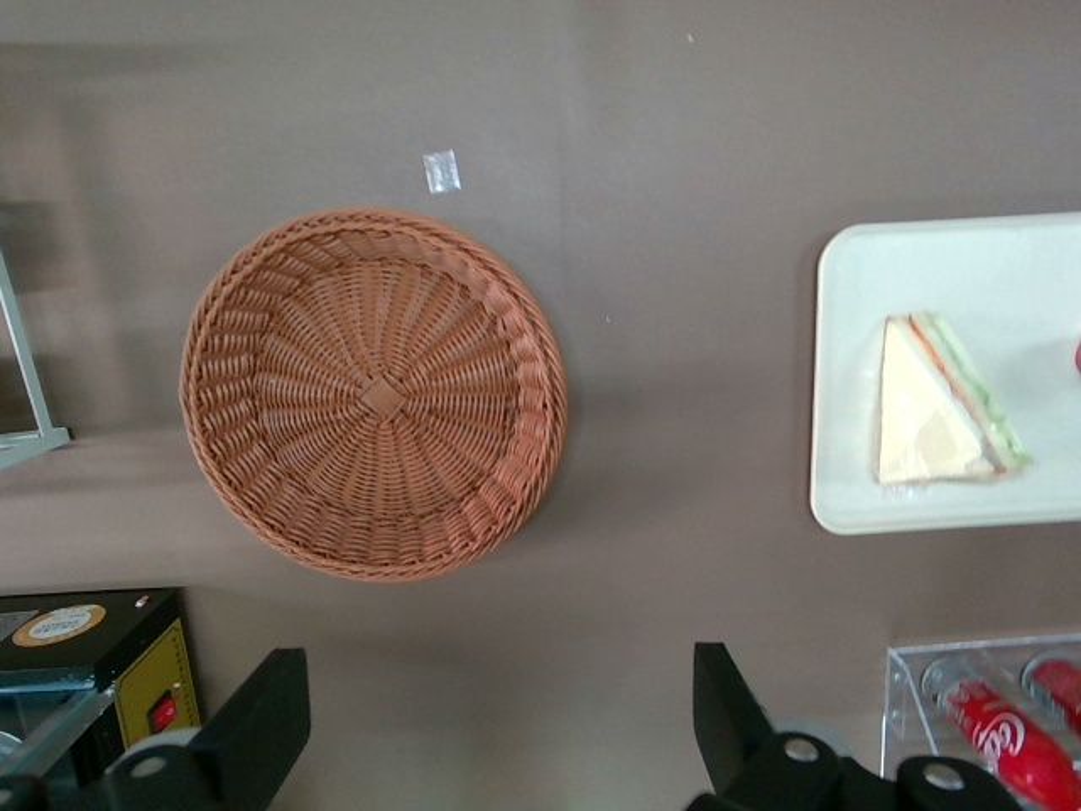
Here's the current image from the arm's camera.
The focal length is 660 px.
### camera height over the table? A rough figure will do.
The camera is 0.55 meters above the table.

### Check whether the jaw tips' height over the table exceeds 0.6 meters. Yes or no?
No.

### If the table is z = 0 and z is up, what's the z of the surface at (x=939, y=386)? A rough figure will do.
The surface at (x=939, y=386) is 0.02 meters above the table.

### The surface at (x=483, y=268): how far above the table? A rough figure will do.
The surface at (x=483, y=268) is 0.06 meters above the table.

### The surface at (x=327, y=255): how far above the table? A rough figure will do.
The surface at (x=327, y=255) is 0.03 meters above the table.

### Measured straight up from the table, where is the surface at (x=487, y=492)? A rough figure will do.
Measured up from the table, the surface at (x=487, y=492) is at 0.03 meters.

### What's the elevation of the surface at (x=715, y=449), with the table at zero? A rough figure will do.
Measured up from the table, the surface at (x=715, y=449) is at 0.00 meters.

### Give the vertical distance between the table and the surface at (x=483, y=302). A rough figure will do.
Relative to the table, the height of the surface at (x=483, y=302) is 0.02 meters.

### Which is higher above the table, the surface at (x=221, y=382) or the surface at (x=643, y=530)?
The one that's higher is the surface at (x=221, y=382).

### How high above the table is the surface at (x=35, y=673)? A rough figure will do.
Measured up from the table, the surface at (x=35, y=673) is at 0.12 meters.

